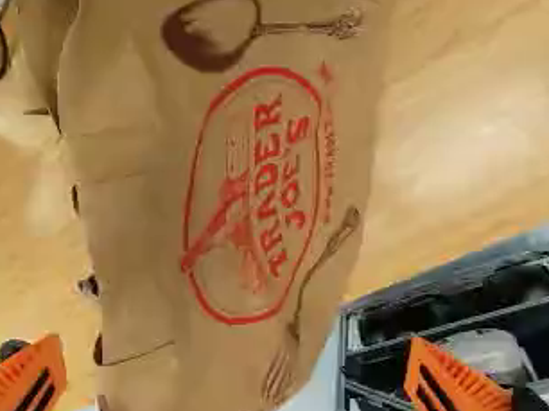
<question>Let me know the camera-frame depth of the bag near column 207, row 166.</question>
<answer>Approximately 255 mm</answer>
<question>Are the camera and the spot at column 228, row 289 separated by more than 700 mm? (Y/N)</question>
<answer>N</answer>
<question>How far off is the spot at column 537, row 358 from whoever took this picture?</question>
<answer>Approximately 839 mm</answer>
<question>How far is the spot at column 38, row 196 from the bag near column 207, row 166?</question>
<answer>Approximately 400 mm</answer>
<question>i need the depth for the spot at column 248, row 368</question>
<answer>Approximately 304 mm</answer>
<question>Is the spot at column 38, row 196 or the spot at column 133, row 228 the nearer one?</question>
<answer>The spot at column 133, row 228</answer>
